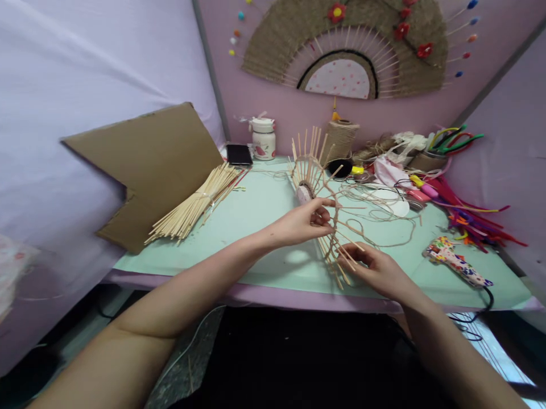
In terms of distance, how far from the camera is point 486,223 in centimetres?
37.1

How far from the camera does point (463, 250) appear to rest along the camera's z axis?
36.7 cm

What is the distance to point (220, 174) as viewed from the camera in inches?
20.86

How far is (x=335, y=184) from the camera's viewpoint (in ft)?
1.844

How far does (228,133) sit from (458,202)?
2.616 ft

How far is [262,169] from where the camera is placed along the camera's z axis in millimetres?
615

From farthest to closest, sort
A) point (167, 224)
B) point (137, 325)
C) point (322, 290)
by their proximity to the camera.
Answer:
1. point (167, 224)
2. point (322, 290)
3. point (137, 325)

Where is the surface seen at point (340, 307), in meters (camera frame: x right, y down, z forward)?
(0.117, 0.236, 0.298)

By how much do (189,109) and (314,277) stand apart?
565 millimetres

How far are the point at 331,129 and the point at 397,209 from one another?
367 mm

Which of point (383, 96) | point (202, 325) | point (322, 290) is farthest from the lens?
point (202, 325)

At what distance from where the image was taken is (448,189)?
483mm

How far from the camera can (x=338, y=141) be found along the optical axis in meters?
0.531

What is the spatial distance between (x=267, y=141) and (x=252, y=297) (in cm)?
58.6

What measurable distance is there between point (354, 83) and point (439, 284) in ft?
2.185

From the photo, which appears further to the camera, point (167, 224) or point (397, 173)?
point (397, 173)

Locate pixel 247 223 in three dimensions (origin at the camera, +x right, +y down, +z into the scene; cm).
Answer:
(-5.8, 6.0, 43.1)

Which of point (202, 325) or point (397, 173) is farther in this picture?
point (202, 325)

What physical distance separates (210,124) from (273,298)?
626 mm

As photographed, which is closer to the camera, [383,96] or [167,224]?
[167,224]

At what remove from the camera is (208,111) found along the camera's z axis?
551 millimetres

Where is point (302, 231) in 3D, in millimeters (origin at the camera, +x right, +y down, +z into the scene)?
(42, 51, 248)

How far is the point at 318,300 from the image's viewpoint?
0.999 feet
